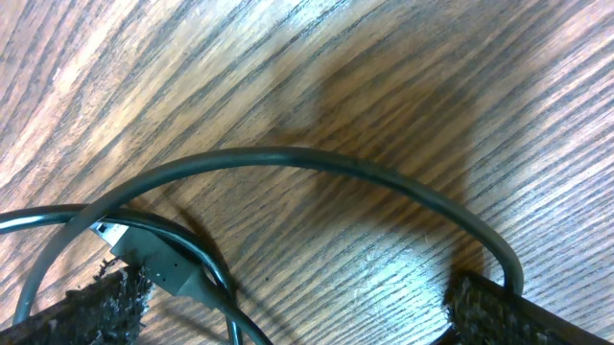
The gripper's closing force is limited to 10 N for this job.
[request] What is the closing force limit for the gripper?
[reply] The closing force limit is 10 N.
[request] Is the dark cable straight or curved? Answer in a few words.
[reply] Curved into loops
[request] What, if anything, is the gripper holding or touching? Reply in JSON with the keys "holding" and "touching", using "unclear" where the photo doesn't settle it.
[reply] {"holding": "unclear", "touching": "unclear"}
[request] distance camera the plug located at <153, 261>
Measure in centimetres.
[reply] 10.2 cm
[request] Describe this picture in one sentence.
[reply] A dark cable with a metal-tipped plug lies in loops on a brown wood-grain surface, with dark, rough-looking shapes at the bottom edge.
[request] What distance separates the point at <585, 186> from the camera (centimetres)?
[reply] 8.1 cm
